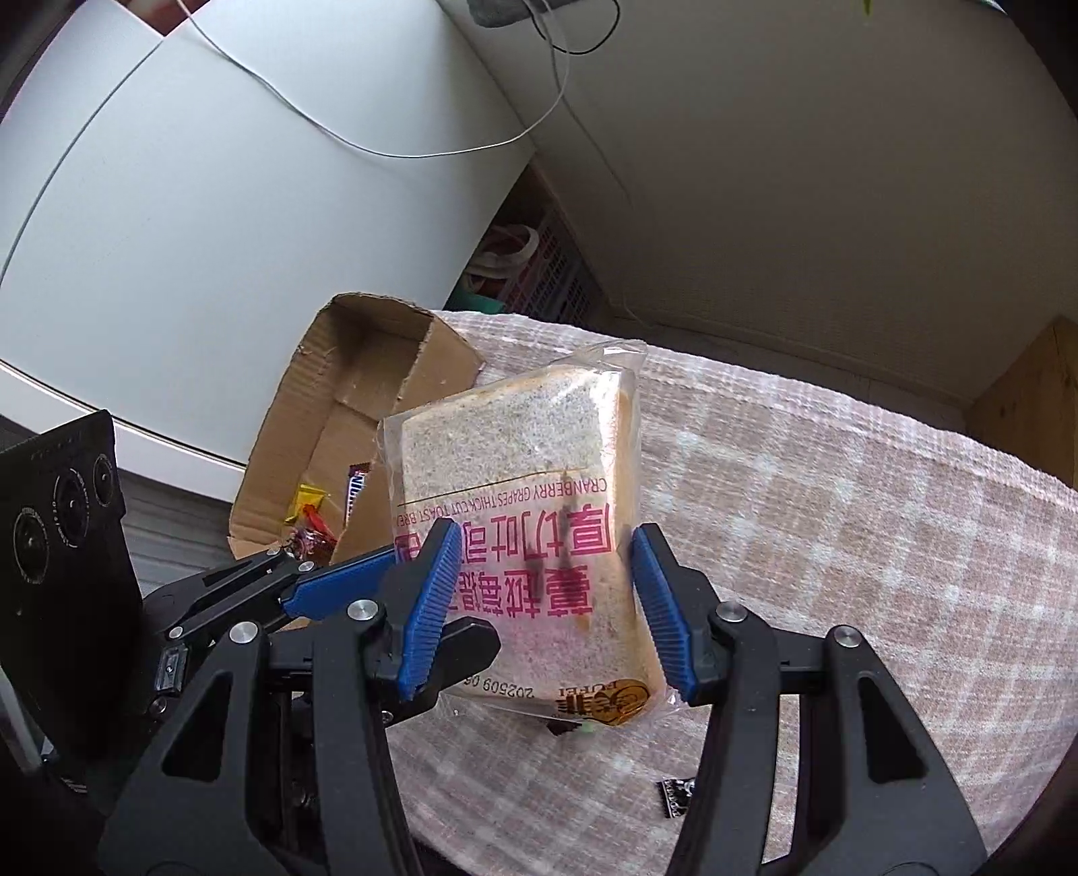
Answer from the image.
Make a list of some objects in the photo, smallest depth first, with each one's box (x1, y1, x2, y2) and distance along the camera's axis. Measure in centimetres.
- brown cardboard box: [229, 293, 483, 560]; 36.7 cm
- plastic basket: [498, 209, 600, 325]; 81.7 cm

